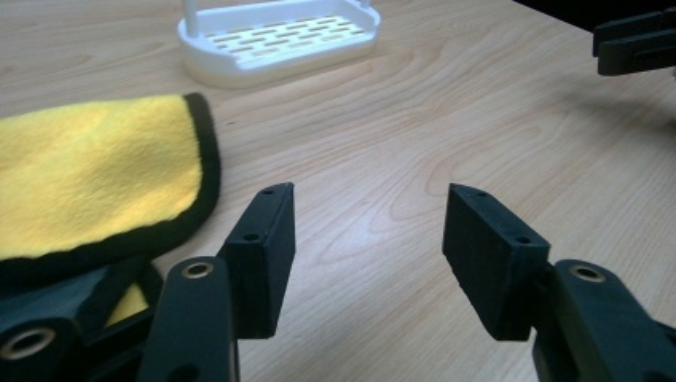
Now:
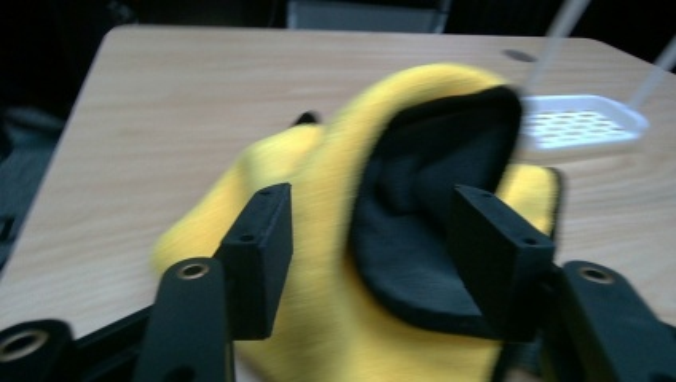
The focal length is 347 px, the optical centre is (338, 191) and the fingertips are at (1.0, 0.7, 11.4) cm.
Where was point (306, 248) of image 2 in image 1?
out of view
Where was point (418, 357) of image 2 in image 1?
out of view
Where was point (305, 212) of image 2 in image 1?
out of view
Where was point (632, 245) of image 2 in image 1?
[339, 170]
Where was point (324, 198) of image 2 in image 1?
out of view
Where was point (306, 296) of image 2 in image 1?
out of view
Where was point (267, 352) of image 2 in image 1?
out of view
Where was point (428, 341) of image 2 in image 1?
out of view
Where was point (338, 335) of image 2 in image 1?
out of view
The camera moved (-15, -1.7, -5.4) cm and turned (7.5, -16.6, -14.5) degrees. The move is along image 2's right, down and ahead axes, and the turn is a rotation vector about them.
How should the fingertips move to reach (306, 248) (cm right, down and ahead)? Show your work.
Same point in image 1: out of view, so can't triangulate
Depth ≈ 12.8 cm
Right of the camera = (x - centre x) · depth / focal length = (306 - 338) · 12.8 / 347 = -1.2 cm
Down from the camera = (y - centre y) · depth / focal length = (248 - 191) · 12.8 / 347 = 2.1 cm
From the fingertips = (right, down, depth) - fingertips = (-1.2, 2.1, 12.8) - (1.0, 0.7, 11.4) = (-2.2, 1.4, 1.4) cm
Would closing now pinch that exact spot? maybe
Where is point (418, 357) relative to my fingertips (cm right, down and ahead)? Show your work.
Same point in image 1: out of view, so can't triangulate
Depth ≈ 15.8 cm
Right of the camera = (x - centre x) · depth / focal length = (418 - 338) · 15.8 / 347 = 3.6 cm
Down from the camera = (y - centre y) · depth / focal length = (357 - 191) · 15.8 / 347 = 7.6 cm
From the fingertips = (right, down, depth) - fingertips = (3.6, 7.6, 15.8) - (1.0, 0.7, 11.4) = (2.6, 6.9, 4.4) cm
Would closing now pinch that exact spot? no
